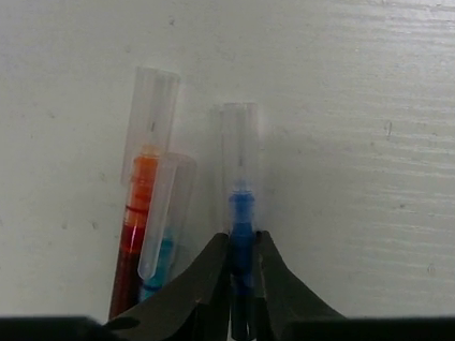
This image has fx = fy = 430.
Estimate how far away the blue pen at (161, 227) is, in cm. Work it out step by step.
Actual span ≈ 1.2 cm
Endpoints: (147, 225), (180, 231)
Span in the image = √((180 - 147)² + (231 - 225)²) = 34 px
Distance = focal length · actual span / span in the image = 430 · 1.2 / 34 = 15.2 cm
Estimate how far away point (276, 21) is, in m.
0.137
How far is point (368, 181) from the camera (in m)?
0.141
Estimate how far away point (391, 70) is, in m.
0.133
